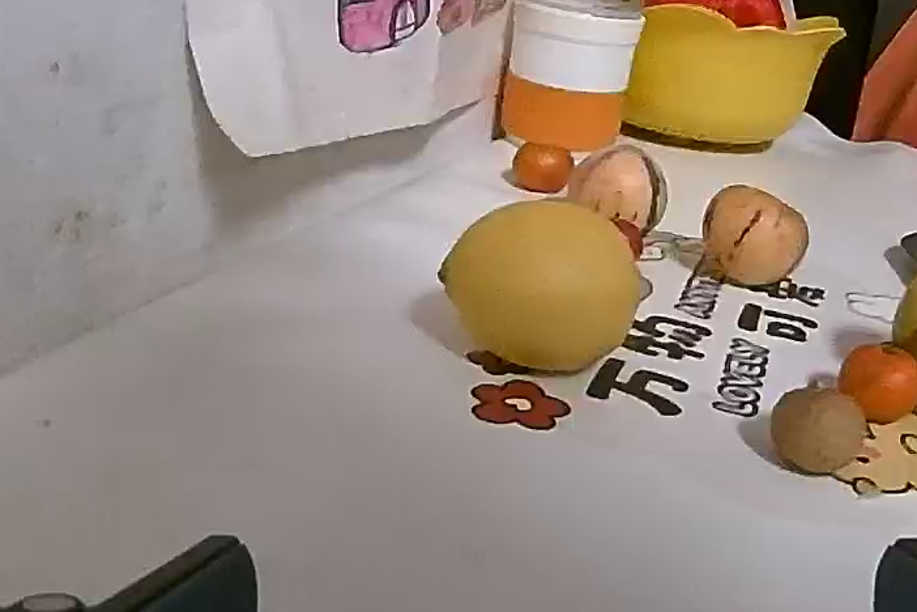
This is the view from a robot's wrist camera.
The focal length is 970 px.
the yellow bowl at (704,79) to the large yellow lemon at (538,280) dist (meters): 0.386
the large yellow lemon at (538,280) aperture needed (meters): 0.059
depth at the yellow bowl at (704,79) (meters): 0.645
